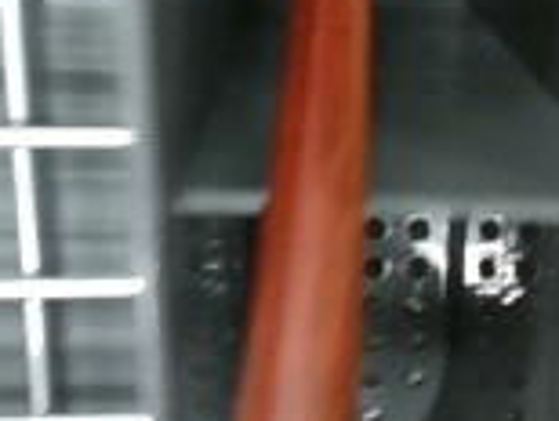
1. Guess how far the spot at pixel (x=313, y=372) is from the lens. Answer in a sentence.
The spot at pixel (x=313, y=372) has a depth from the camera of 9.0 cm.
2. Please tell me whether the spot at pixel (x=459, y=411) or the spot at pixel (x=528, y=386) is farther from the camera. Answer in a sentence.
Looking at the spot at pixel (x=459, y=411) and the spot at pixel (x=528, y=386), the one further back is the spot at pixel (x=459, y=411).
3. Work out how far the spot at pixel (x=313, y=372) is from the spot at pixel (x=448, y=201). Answer in a sentence.
From the spot at pixel (x=313, y=372) to the spot at pixel (x=448, y=201) it is 2.6 cm.
4. Which sits further from the lens, the spot at pixel (x=448, y=201) or the spot at pixel (x=85, y=59)? Answer in a sentence.
Of the spot at pixel (x=85, y=59) and the spot at pixel (x=448, y=201), the more distant from the viewpoint is the spot at pixel (x=85, y=59).
5. How far from the camera would you say the spot at pixel (x=502, y=99) is? Answer in a sentence.
The scene depth at the spot at pixel (x=502, y=99) is 13.9 cm.
6. depth from camera for the spot at pixel (x=96, y=96)
Answer in a sentence.
The spot at pixel (x=96, y=96) sits 21.4 cm from the camera.
7. Could you work out the distance between the spot at pixel (x=502, y=99) and the spot at pixel (x=528, y=386)? Answer in a sentence.
A straight line from the spot at pixel (x=502, y=99) to the spot at pixel (x=528, y=386) would be 5.2 cm long.
